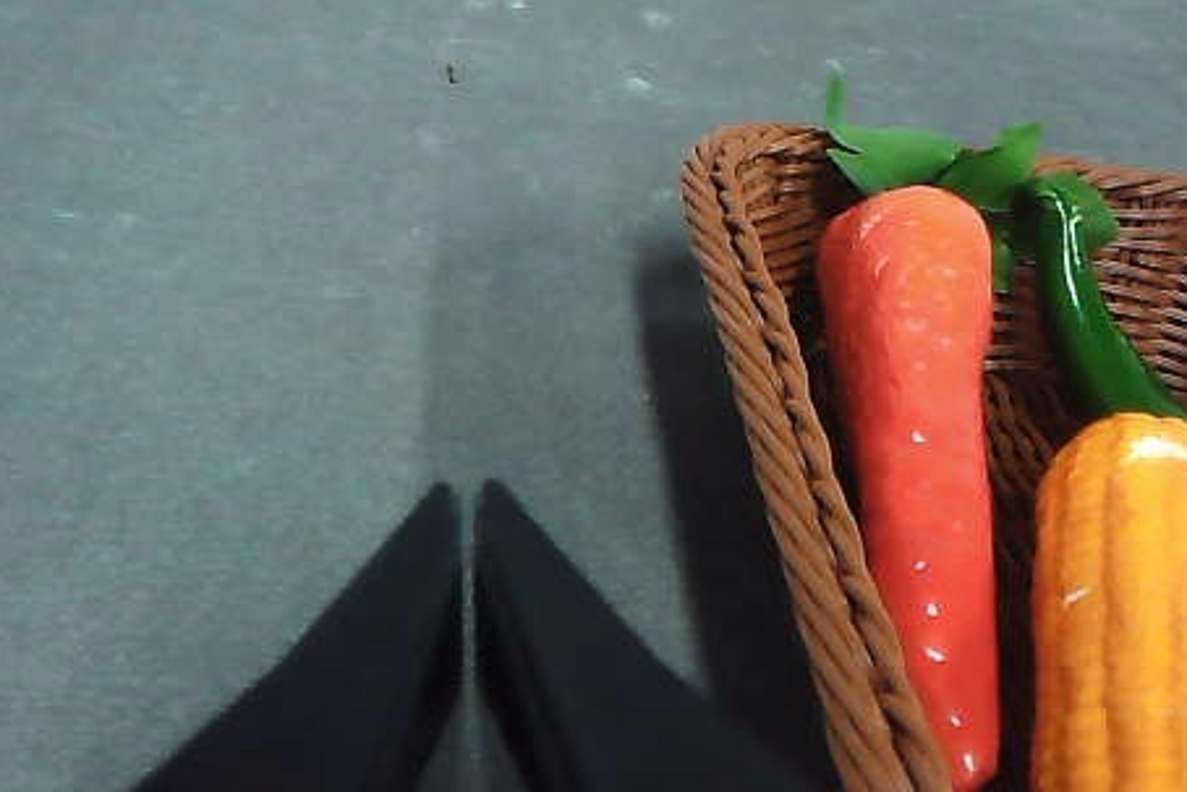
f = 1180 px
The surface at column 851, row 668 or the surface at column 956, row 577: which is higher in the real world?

the surface at column 851, row 668

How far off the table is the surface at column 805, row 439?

6.6 centimeters

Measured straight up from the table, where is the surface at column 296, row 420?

0.0 centimeters

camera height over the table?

21.2 centimeters

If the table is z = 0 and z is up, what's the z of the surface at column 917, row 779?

5.9 centimeters

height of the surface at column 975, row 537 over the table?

4.1 centimeters

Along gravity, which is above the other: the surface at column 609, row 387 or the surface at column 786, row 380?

the surface at column 786, row 380

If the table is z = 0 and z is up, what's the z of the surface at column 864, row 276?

6.0 centimeters

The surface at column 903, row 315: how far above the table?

6.0 centimeters

